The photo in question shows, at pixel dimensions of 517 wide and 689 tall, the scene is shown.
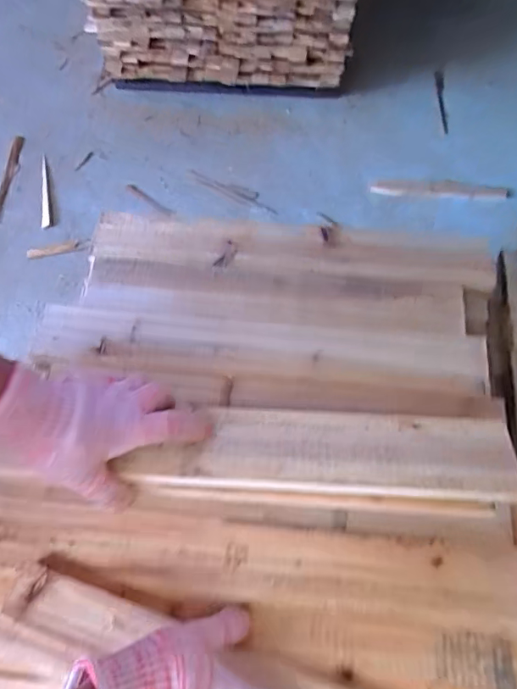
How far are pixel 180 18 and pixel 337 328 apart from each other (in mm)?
1643

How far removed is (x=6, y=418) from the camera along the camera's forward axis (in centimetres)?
36.1

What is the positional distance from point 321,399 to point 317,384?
0.68 inches

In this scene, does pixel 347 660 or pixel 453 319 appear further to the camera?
pixel 453 319

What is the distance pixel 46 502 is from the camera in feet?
1.541

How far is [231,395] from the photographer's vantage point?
51.9cm

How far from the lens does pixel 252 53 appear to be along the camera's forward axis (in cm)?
176.8

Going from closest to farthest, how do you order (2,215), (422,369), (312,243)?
(422,369) < (312,243) < (2,215)

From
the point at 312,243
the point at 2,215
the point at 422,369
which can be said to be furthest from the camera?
the point at 2,215

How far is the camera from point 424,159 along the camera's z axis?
1.794m

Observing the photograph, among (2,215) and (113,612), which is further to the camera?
(2,215)

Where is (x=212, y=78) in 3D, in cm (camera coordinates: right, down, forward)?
(-17.8, -102.7, 187.7)

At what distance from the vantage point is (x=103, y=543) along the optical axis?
45.1 cm

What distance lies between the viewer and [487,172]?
5.707 ft

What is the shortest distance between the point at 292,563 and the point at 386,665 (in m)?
0.109

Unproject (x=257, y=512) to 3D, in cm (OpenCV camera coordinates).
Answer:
(-0.1, 16.1, 46.1)

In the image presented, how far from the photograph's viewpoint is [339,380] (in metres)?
0.522

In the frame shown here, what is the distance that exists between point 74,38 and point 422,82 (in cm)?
143.5

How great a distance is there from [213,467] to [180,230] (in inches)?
12.90

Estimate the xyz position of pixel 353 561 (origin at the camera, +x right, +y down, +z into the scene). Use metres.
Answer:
(0.086, 0.198, 0.440)

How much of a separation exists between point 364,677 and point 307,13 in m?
1.844

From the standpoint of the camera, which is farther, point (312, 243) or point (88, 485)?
point (312, 243)

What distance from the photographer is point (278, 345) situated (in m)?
0.541
